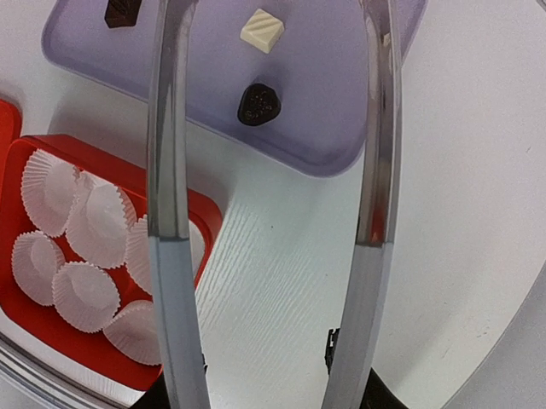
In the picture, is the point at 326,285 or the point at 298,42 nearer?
the point at 298,42

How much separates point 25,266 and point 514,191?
0.524m

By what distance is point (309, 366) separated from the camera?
0.277m

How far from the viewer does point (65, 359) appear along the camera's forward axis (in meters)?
0.274

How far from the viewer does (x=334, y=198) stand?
9.34 inches

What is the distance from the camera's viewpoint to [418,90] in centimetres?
21.8

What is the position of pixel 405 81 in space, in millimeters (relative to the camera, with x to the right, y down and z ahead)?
(118, -105, 216)

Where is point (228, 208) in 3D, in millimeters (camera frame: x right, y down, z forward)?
(-31, 3, 236)

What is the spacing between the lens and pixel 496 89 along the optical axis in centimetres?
21.8

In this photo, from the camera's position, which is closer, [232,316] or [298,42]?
[298,42]

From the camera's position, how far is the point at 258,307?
0.846 feet

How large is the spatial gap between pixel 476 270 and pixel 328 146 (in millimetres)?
219

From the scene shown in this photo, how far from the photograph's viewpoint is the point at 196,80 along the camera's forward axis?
0.211m

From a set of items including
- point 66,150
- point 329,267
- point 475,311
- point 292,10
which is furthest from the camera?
point 475,311

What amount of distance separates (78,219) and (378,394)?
9.66 inches

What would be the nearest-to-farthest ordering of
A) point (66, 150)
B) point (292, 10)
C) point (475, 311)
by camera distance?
point (66, 150)
point (292, 10)
point (475, 311)

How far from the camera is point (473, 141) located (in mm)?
230

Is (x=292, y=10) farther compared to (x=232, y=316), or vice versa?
(x=232, y=316)

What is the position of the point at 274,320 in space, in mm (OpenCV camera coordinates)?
(7, 109, 262)

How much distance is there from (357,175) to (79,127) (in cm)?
24.3

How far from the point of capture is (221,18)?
200mm

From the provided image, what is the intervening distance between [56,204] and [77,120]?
78 millimetres

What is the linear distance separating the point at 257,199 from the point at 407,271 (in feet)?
0.523
